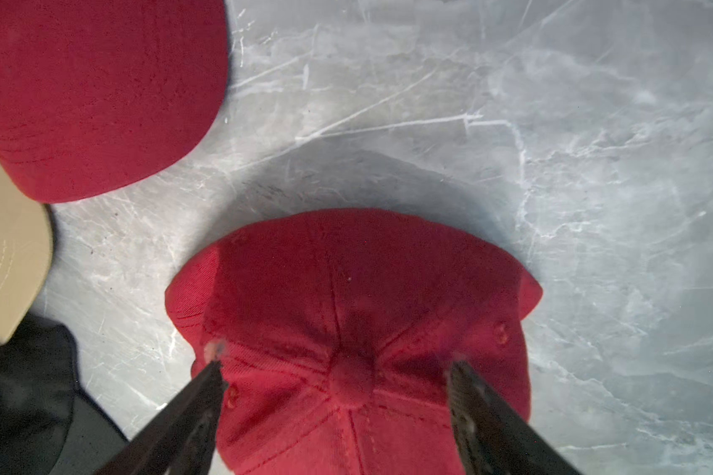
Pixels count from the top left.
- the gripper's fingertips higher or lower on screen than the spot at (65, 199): lower
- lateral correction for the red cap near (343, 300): right by 0.002 meters
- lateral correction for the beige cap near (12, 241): left by 0.203 meters
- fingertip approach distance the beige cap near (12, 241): 0.087 meters
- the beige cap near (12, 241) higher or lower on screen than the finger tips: higher
